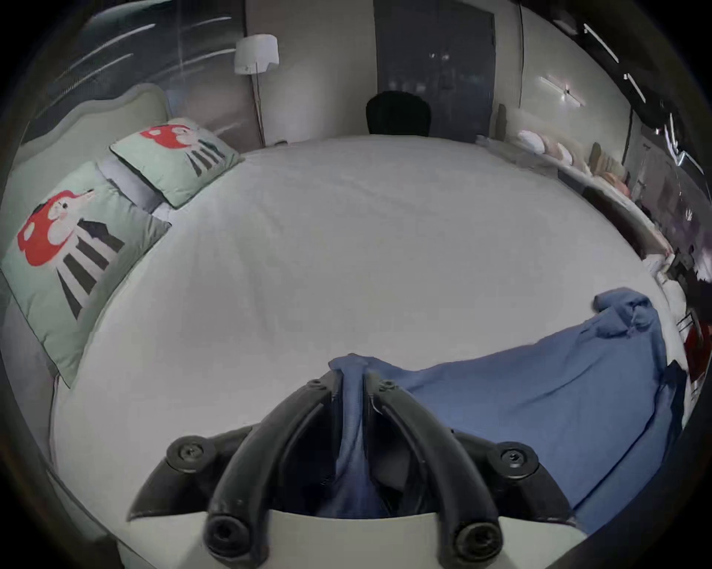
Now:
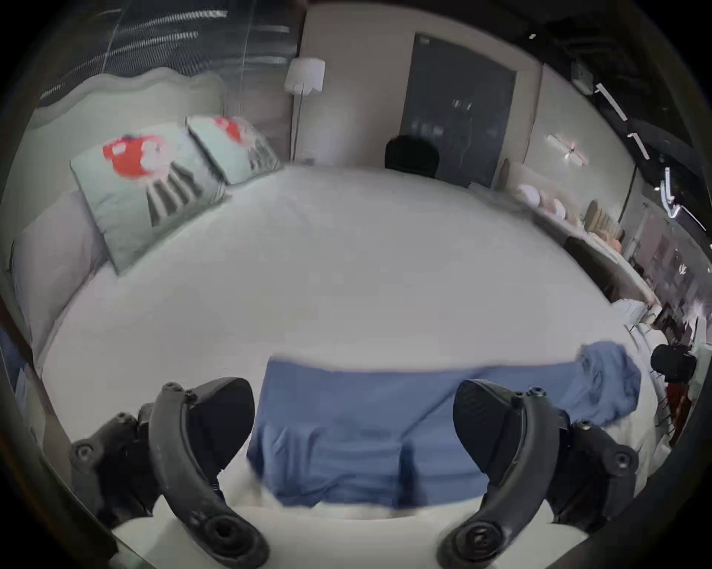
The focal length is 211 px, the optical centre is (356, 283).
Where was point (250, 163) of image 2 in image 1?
[196, 170]
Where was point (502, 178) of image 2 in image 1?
[499, 126]
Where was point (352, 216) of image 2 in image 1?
[334, 223]
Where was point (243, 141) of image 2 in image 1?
[182, 147]
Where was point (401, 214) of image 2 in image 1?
[412, 200]
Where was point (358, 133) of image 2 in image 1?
[331, 101]
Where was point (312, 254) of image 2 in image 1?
[265, 354]
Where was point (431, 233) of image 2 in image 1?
[470, 232]
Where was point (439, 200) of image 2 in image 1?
[453, 164]
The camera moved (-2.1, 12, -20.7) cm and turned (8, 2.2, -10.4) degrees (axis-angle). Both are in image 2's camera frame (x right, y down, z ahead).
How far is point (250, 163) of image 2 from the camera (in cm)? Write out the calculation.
Match in image 1: (196, 170)
Lens distortion: too large to triangulate
Estimated depth ≈ 71.7 cm
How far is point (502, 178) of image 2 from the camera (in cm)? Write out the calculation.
Match in image 1: (499, 126)
Lens distortion: too large to triangulate
Estimated depth ≈ 222.6 cm
